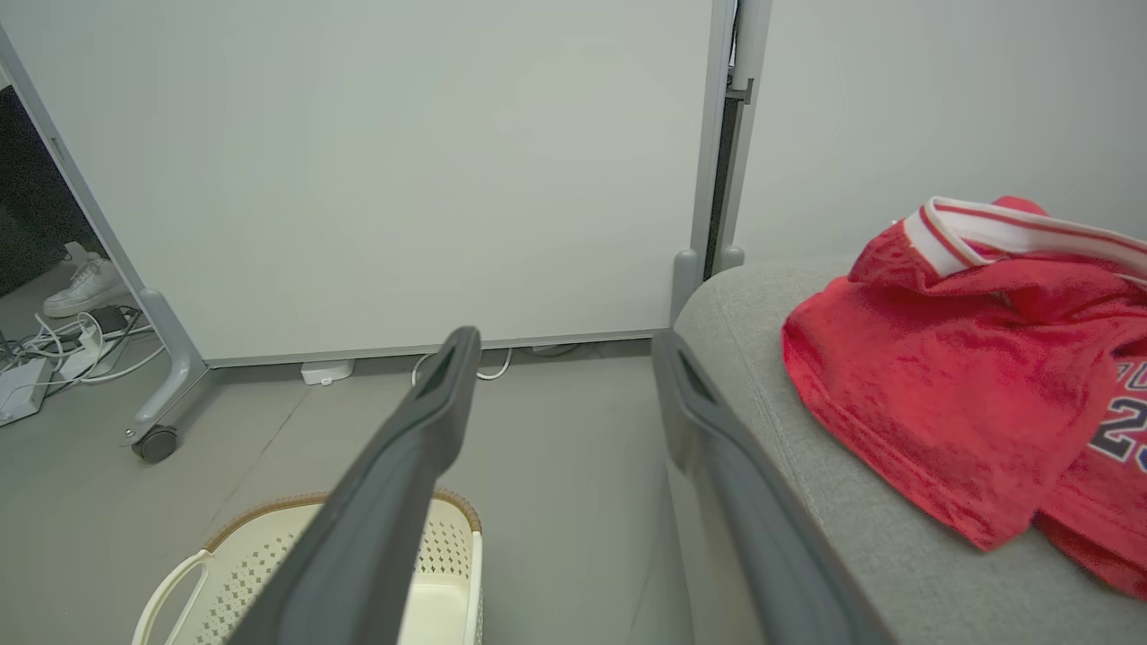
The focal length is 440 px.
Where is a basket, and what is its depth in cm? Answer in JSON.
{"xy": [240, 556], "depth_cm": 45.7}
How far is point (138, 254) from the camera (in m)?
0.712
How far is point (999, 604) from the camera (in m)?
0.174
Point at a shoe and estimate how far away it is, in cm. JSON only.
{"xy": [97, 283], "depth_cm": 125.0}
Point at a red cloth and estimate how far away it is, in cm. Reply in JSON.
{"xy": [961, 361], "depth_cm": 23.4}
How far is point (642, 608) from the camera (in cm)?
50.6
